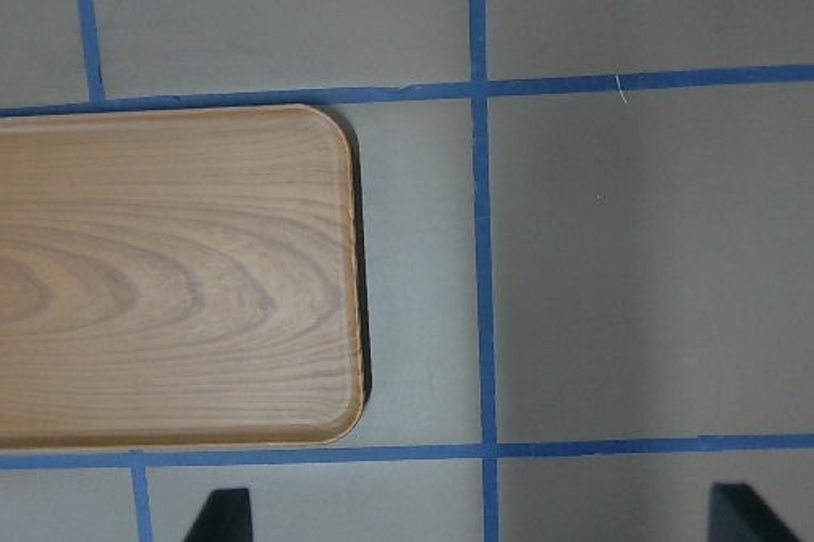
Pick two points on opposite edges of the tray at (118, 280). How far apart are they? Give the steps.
Actual size ≈ 22.4 cm
Edges: (119, 114), (133, 444)
Size in pixels = sqrt((133 - 119)^2 + (444 - 114)^2) = 330 px
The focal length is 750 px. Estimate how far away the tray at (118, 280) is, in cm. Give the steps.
Distance = focal length * actual size / size in pixels = 750 * 22.4 / 330 = 50.9 cm
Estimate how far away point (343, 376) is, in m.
0.502
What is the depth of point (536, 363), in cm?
49.8
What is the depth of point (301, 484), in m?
0.518
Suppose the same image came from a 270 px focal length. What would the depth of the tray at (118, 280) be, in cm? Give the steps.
Distance = focal length * actual size / size in pixels = 270 * 22.4 / 330 = 18.3 cm
